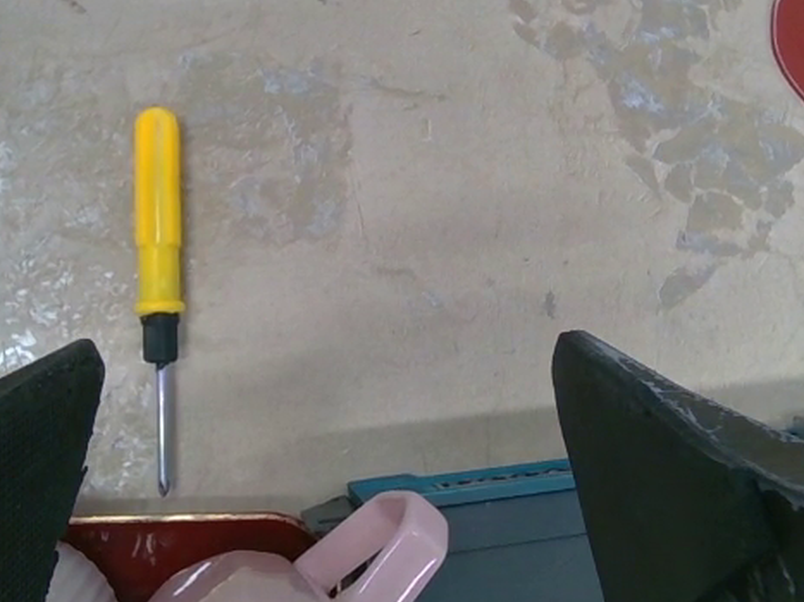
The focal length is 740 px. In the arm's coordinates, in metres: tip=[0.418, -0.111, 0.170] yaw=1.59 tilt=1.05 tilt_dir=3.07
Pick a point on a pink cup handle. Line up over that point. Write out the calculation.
Pink cup handle: pixel (407, 547)
Spot straight below the gripper: (282, 365)
Error right in the picture ≈ 0.029 m
Error up in the picture ≈ -0.051 m
Picture right, in the arm's axes = (cos(yaw), sin(yaw)) = (cos(1.59), sin(1.59)) = (-0.019, 1.000)
Picture up, in the arm's axes = (-sin(yaw), cos(yaw)) = (-1.000, -0.019)
Move = error right × picture right + error up × picture up = 0.029 × (-0.019, 1.000) + (-0.051) × (-1.000, -0.019) = (0.050, 0.030) m
Target = tip + move = (0.418, -0.111) + (0.050, 0.030) = (0.468, -0.081) m
Length of the move = √(0.050² + 0.030²) = 0.058 m
Lined up to begin with (within 0.02 m)? 0.058 ≥ 0.02, so no
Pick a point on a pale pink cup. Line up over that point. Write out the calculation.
Pale pink cup: pixel (240, 590)
Spot straight below the gripper: (282, 365)
Error right in the picture ≈ -0.015 m
Error up in the picture ≈ -0.064 m
Picture right, in the arm's axes = (cos(yaw), sin(yaw)) = (cos(1.59), sin(1.59)) = (-0.019, 1.000)
Picture up, in the arm's axes = (-sin(yaw), cos(yaw)) = (-1.000, -0.019)
Move = error right × picture right + error up × picture up = -0.015 × (-0.019, 1.000) + (-0.064) × (-1.000, -0.019) = (0.064, -0.014) m
Target = tip + move = (0.418, -0.111) + (0.064, -0.014) = (0.482, -0.125) m
Length of the move = √(0.064² + (-0.014)²) = 0.066 m
Lined up to begin with (within 0.02 m)? 0.066 ≥ 0.02, so no
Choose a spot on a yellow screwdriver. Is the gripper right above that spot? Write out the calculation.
Yellow screwdriver: pixel (154, 135)
Spot straight below the gripper: (282, 365)
Error right in the picture ≈ -0.054 m
Error up in the picture ≈ 0.087 m
Picture right, in the arm's axes = (cos(yaw), sin(yaw)) = (cos(1.59), sin(1.59)) = (-0.019, 1.000)
Picture up, in the arm's axes = (-sin(yaw), cos(yaw)) = (-1.000, -0.019)
Move = error right × picture right + error up × picture up = -0.054 × (-0.019, 1.000) + 0.087 × (-1.000, -0.019) = (-0.086, -0.056) m
Target = tip + move = (0.418, -0.111) + (-0.086, -0.056) = (0.332, -0.167) m
Length of the move = √((-0.086)² + (-0.056)²) = 0.103 m
Lined up (within 0.02 m)? 0.103 ≥ 0.02, so no
